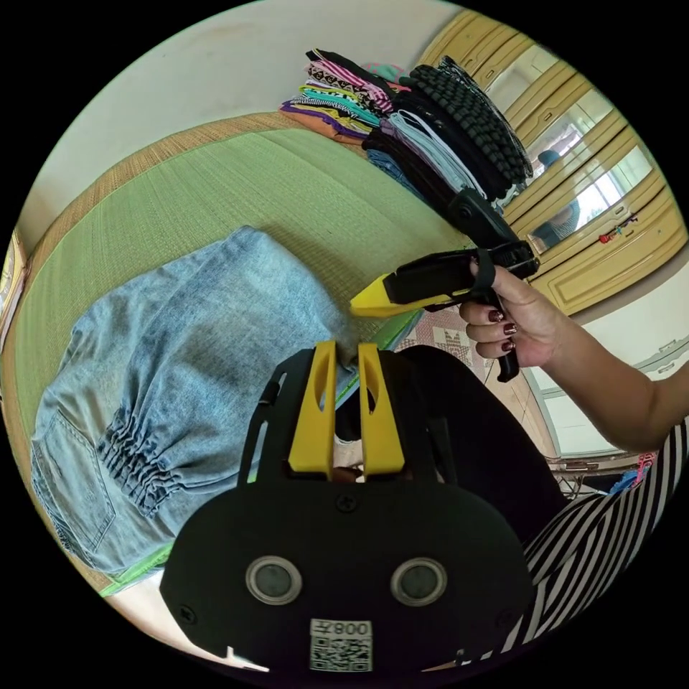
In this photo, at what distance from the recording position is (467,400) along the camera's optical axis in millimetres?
221

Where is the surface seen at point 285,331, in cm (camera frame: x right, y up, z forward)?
(-7.4, 2.2, 22.6)

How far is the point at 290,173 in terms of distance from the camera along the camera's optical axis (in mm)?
344

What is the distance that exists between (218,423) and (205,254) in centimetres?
22.9

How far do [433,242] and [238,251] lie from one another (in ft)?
1.360

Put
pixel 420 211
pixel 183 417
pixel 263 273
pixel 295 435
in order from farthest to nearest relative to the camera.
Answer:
1. pixel 420 211
2. pixel 263 273
3. pixel 183 417
4. pixel 295 435

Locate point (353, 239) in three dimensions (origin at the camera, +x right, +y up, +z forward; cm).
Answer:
(0.8, 20.2, 33.5)

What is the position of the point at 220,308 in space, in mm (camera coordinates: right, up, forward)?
(-158, 52, 217)

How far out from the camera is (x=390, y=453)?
0.066 meters

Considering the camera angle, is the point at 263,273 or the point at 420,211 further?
the point at 420,211

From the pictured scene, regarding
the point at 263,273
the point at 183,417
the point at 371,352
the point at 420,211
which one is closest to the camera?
the point at 371,352

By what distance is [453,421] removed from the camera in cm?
20.6

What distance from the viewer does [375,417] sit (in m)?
0.078

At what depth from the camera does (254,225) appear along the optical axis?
27.9 cm

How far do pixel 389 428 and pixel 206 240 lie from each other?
362 millimetres

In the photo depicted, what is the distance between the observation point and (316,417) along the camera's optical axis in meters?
0.078

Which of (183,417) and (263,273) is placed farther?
(263,273)

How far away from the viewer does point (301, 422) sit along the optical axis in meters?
0.076

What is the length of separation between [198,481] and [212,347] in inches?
5.73

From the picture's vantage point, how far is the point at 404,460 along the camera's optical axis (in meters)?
0.063

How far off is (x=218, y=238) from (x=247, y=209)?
86 millimetres

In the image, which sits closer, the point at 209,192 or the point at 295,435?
the point at 295,435

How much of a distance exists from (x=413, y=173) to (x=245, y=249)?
0.523 metres
